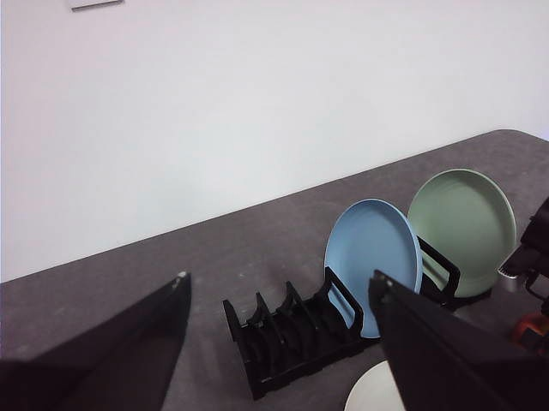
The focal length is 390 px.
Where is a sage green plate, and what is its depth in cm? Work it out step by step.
Pixel: (460, 211)
Edge pixels: (436, 248), (509, 203)
Apparent size = √((509 − 436)² + (248 − 203)²) = 86 px
Actual size ≈ 13.8 cm
Distance from the camera = focal length × actual size ÷ apparent size = 390 × 13.8 ÷ 86 = 62.6 cm
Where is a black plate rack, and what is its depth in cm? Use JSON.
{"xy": [288, 342], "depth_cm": 56.8}
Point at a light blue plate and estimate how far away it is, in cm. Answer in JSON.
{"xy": [372, 237], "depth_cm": 59.9}
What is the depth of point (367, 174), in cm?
99.0
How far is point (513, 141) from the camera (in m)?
1.03
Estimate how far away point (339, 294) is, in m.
0.64
